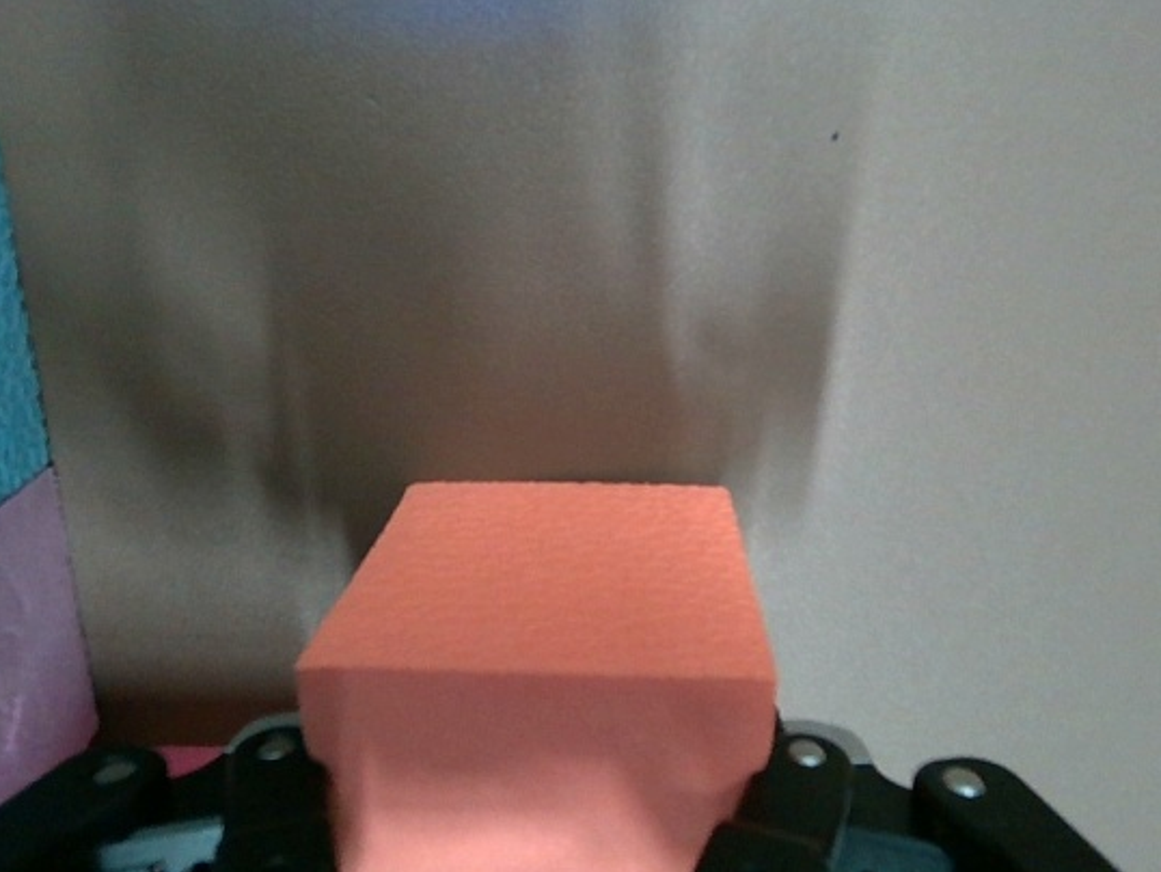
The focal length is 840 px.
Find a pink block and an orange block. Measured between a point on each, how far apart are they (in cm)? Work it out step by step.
Pink block: at (3, 661), depth ≈ 13.5 cm
Orange block: at (536, 678), depth ≈ 9.9 cm
Gap in the image plane ≈ 9.1 cm
Depth gap = 13.5 − 9.9 = 3.6 cm
Total distance = √(gap in the image plane² + depth gap²) = √(9.1² + 3.6²) = 9.8 cm
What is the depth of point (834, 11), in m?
0.132
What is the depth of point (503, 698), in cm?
10.0
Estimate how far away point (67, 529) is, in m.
0.152
